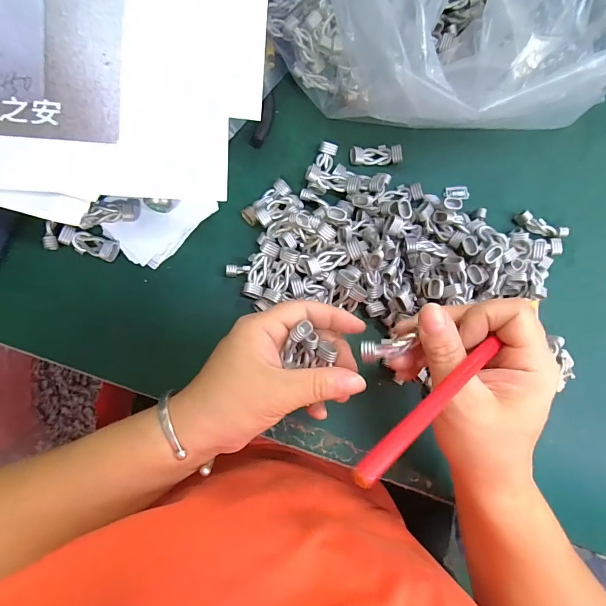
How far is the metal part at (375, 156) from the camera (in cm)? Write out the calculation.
Edge pixels: (349, 157), (402, 155)
True size ≈ 4.6 cm
Apparent size = √((402 − 349)² + (157 − 155)²) = 53 px
Focal length ≈ 370 px
Depth = focal length × true size / apparent size = 370 × 4.6 / 53 = 32.1 cm
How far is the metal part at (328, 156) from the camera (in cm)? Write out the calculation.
Edge pixels: (330, 142), (322, 170)
True size ≈ 2.6 cm
Apparent size = √((330 − 322)² + (170 − 142)²) = 29 px
Depth = focal length × true size / apparent size = 370 × 2.6 / 29 = 33.2 cm
